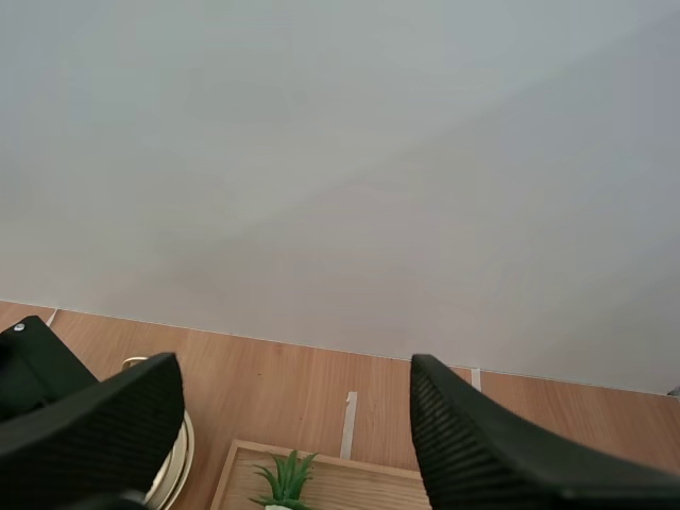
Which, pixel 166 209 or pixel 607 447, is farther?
pixel 607 447

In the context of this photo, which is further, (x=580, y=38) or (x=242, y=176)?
(x=242, y=176)

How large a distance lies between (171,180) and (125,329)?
304 millimetres

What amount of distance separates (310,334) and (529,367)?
29.7cm

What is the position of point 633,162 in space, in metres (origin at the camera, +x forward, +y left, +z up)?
(0.322, -0.230, 0.077)

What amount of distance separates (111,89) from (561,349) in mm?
558

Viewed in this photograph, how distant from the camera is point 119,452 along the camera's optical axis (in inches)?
3.28

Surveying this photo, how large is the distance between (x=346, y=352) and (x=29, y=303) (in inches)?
19.19

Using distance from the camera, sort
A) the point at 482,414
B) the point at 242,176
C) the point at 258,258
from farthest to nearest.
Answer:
1. the point at 258,258
2. the point at 242,176
3. the point at 482,414

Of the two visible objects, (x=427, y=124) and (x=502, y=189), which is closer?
(x=427, y=124)

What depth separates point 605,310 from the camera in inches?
17.73

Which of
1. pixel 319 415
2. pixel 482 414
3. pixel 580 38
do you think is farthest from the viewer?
pixel 319 415

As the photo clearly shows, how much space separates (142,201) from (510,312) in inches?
16.65

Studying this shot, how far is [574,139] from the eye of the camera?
0.316m

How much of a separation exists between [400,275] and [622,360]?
312 mm

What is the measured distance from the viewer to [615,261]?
0.398 metres

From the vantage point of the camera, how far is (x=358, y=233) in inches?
16.42

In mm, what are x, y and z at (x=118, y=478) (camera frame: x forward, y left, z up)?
(83, 46, -45)

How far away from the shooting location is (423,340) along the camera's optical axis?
1.764 feet

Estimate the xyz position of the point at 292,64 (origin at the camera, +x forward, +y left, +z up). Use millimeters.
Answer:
(304, 37, 145)

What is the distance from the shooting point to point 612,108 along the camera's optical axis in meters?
0.295

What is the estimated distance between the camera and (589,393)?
0.546 meters

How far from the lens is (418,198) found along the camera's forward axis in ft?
1.234
